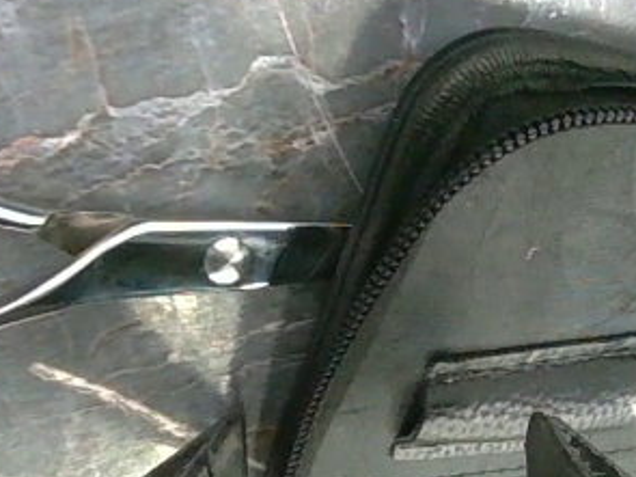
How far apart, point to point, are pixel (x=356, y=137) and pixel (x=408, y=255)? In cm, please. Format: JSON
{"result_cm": 2.0}
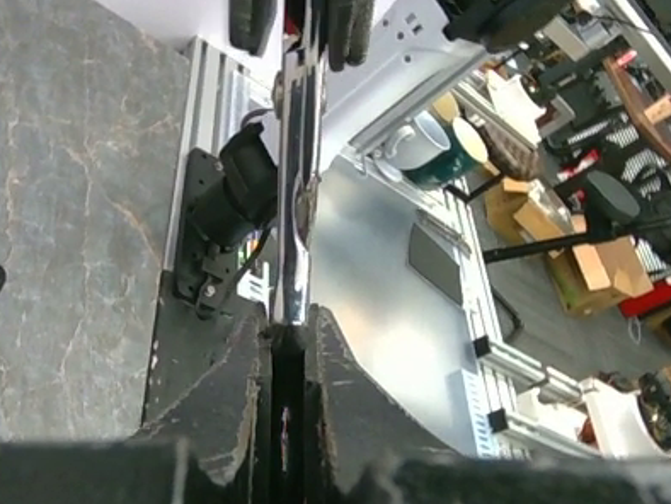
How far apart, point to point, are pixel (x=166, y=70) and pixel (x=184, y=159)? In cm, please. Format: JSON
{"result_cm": 13.4}
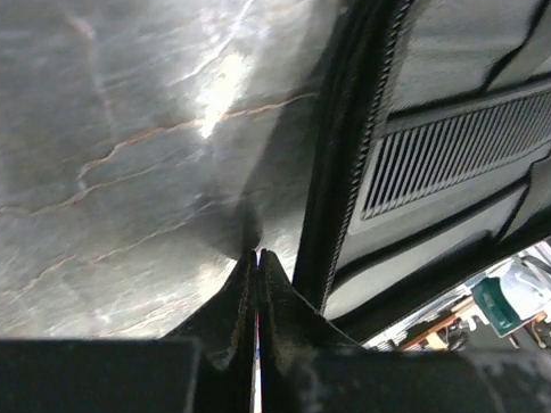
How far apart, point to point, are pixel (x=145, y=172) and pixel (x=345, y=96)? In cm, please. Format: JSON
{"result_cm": 4.2}
